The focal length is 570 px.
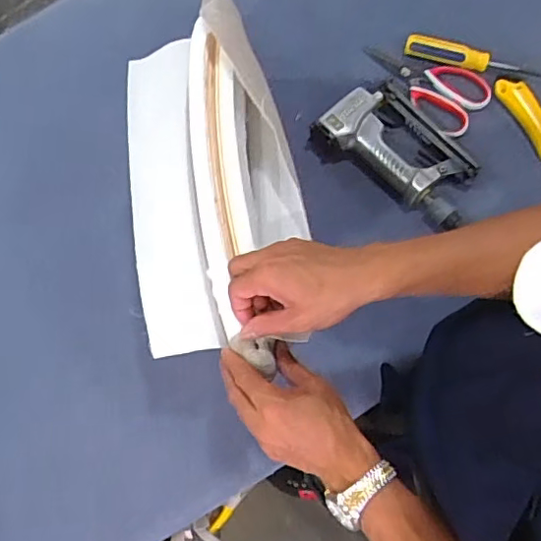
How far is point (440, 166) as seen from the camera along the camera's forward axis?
73.7cm

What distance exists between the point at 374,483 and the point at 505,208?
441 millimetres

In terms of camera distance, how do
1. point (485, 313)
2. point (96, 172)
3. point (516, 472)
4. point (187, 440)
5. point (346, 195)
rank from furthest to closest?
point (96, 172)
point (346, 195)
point (187, 440)
point (485, 313)
point (516, 472)

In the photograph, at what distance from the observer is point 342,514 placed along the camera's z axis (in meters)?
0.479

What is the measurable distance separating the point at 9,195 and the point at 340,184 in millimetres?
480

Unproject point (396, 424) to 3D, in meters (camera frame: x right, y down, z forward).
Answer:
(0.137, 0.167, 0.615)

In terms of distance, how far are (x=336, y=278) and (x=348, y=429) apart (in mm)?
132

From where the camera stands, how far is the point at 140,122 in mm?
734

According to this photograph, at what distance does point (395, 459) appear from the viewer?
1.984ft

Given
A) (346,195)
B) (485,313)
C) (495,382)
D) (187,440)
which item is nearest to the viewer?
(495,382)

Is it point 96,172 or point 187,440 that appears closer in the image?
point 187,440

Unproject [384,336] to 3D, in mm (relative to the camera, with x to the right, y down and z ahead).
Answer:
(143, 84, 718)

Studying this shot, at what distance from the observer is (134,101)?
0.716 meters

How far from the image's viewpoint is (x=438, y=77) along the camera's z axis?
78.7cm

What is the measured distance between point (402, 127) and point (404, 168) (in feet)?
0.218

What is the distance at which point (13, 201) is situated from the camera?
83.8 centimetres

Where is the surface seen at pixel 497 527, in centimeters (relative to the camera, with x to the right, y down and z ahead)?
(12.8, 14.5, 32.0)

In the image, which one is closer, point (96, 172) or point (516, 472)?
point (516, 472)

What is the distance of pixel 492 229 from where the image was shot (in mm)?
469

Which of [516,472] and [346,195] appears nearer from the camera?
[516,472]

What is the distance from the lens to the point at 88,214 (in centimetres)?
86.2

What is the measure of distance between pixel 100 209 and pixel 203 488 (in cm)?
43.4

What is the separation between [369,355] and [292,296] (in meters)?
0.280
